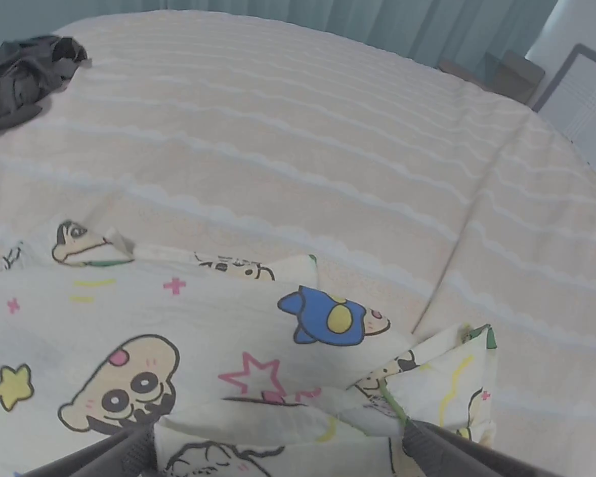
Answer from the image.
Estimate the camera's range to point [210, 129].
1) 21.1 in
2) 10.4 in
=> 2
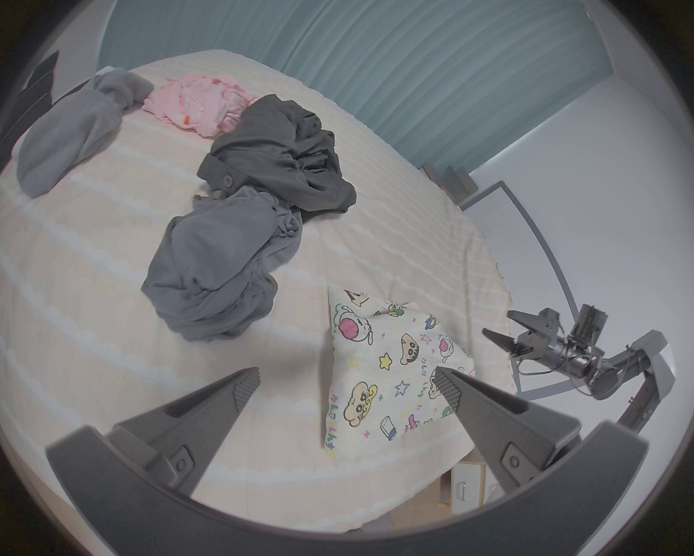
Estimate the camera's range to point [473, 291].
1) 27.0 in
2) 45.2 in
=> 1
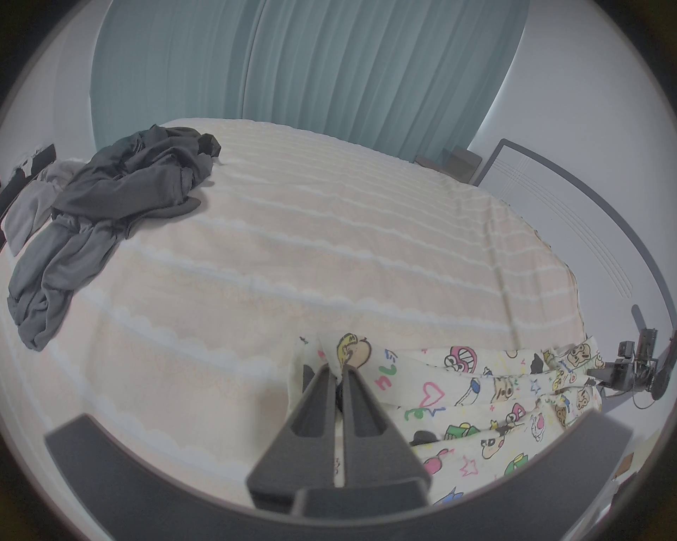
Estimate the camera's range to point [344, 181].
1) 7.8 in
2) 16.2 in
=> 2
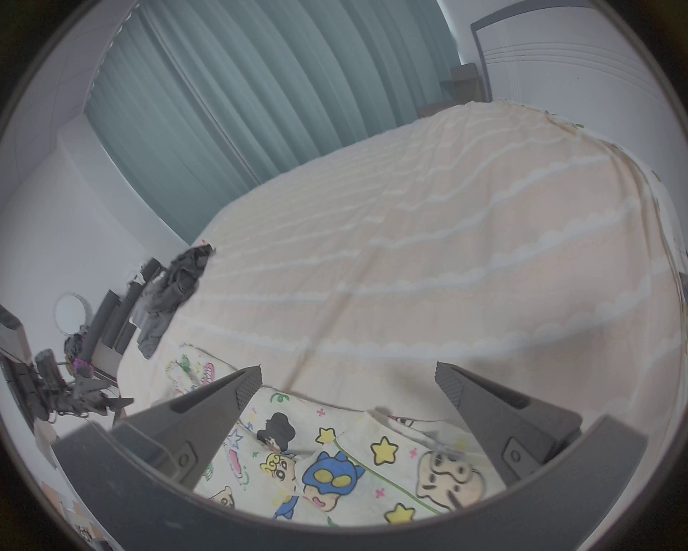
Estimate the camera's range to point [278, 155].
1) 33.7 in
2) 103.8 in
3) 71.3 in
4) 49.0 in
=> 4
